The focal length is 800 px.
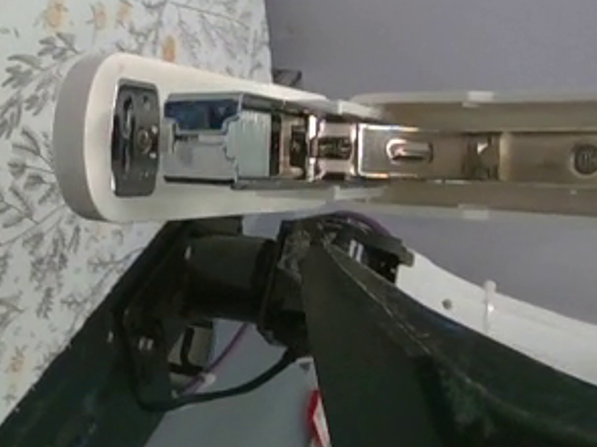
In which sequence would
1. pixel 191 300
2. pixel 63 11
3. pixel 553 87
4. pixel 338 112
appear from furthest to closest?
pixel 553 87 > pixel 191 300 > pixel 63 11 > pixel 338 112

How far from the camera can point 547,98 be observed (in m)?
0.177

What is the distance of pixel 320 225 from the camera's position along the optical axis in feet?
1.779

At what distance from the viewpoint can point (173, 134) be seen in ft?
0.449

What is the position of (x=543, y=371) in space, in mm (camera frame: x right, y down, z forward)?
(26, 16, 95)

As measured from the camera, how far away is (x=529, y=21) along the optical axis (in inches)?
27.94

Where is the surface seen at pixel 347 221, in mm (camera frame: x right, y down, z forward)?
(30, -2, 535)

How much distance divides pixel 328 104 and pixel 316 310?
0.044 meters

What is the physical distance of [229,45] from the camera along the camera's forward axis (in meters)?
0.632

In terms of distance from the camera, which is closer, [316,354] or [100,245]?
[316,354]

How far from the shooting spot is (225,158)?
13.9 centimetres

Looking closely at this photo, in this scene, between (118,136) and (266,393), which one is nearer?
(118,136)

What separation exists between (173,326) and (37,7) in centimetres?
26.3

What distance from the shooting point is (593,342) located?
0.569 m

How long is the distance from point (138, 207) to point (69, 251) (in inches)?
12.50

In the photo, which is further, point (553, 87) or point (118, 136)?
point (553, 87)

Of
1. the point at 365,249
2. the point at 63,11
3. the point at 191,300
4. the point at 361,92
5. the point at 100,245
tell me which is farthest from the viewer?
the point at 361,92

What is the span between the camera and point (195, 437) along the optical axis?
642mm

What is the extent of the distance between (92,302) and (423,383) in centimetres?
39.9

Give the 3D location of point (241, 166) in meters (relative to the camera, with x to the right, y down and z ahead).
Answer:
(-0.010, -0.010, 0.140)

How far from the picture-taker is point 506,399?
8.1 centimetres

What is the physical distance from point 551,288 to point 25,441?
1.913 feet

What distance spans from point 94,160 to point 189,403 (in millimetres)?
496
